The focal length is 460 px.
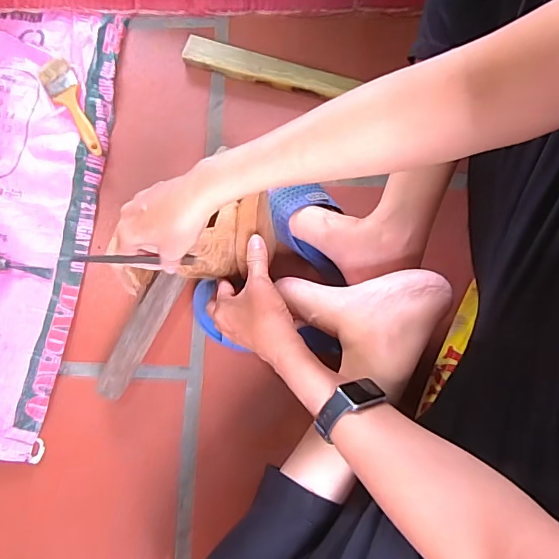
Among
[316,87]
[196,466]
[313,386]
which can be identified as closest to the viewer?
[313,386]

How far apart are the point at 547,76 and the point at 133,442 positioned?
0.531 meters

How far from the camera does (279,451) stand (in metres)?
0.546

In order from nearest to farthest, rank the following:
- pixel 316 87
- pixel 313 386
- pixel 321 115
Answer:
pixel 321 115
pixel 313 386
pixel 316 87

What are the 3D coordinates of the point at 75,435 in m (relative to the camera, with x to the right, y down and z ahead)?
(-0.248, 0.189, 0.553)

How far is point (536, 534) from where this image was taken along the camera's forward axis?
0.292 meters

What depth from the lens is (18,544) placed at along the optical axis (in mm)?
518

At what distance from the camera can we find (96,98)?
640 mm

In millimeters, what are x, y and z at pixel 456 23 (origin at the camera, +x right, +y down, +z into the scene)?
(159, -232, 426)

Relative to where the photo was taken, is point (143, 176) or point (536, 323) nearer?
point (536, 323)

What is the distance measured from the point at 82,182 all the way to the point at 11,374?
0.866 feet

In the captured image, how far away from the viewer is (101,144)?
2.052 ft

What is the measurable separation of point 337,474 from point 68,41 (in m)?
0.690

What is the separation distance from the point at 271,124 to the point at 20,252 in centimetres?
37.9

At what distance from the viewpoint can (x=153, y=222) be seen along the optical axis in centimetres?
41.0

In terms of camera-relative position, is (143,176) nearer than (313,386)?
No

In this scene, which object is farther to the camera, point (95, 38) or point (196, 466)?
point (95, 38)

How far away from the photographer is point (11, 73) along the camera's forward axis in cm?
66.4

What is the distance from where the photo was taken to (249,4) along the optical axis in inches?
27.07

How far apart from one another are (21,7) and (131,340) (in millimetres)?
551

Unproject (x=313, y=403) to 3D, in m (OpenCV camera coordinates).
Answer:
(0.028, 0.104, 0.390)

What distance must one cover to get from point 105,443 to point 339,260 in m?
0.353

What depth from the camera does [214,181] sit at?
37.7 centimetres
